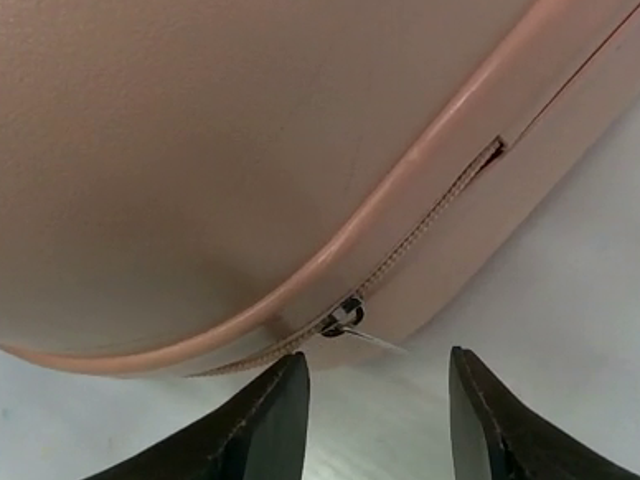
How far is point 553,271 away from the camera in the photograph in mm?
239

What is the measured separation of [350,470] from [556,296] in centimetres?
10.2

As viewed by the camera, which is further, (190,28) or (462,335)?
(462,335)

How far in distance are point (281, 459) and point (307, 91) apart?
6.6 cm

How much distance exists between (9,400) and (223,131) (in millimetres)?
273

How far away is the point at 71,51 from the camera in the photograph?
10.4cm

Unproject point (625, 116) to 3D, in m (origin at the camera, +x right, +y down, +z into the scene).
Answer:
(0.118, -0.048, 0.247)

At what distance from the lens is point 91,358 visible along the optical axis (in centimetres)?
16.0

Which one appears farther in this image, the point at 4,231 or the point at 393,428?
the point at 393,428

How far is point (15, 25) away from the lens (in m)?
0.10

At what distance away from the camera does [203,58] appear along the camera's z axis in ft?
0.36

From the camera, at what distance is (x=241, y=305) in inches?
5.96

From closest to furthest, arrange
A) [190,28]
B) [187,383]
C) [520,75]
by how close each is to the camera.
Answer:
[190,28] → [520,75] → [187,383]

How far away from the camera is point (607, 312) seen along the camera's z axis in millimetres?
225

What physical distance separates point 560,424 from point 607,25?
132 millimetres

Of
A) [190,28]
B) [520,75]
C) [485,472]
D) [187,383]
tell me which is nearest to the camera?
[485,472]

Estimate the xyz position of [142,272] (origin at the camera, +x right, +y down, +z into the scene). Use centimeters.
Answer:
(-3.4, 0.7, 13.3)

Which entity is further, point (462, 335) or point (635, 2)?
point (462, 335)

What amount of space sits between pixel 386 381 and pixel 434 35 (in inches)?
6.14

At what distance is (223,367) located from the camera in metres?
0.17

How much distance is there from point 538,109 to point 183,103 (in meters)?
0.10

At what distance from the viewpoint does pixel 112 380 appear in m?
0.31

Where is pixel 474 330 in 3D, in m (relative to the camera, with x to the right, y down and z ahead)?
(0.058, 0.034, 0.245)
